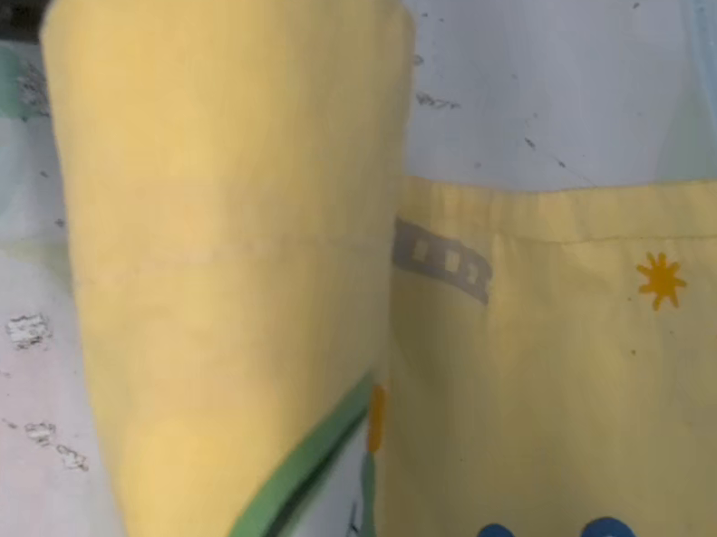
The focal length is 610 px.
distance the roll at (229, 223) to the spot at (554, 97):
21.2 centimetres
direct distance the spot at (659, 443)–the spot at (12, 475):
20.7 centimetres
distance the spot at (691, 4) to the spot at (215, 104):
28.2 centimetres
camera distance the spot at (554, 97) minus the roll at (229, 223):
18.8 centimetres
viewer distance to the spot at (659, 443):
22.6 centimetres
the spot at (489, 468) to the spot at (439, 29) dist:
14.7 centimetres
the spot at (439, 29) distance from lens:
24.7 centimetres
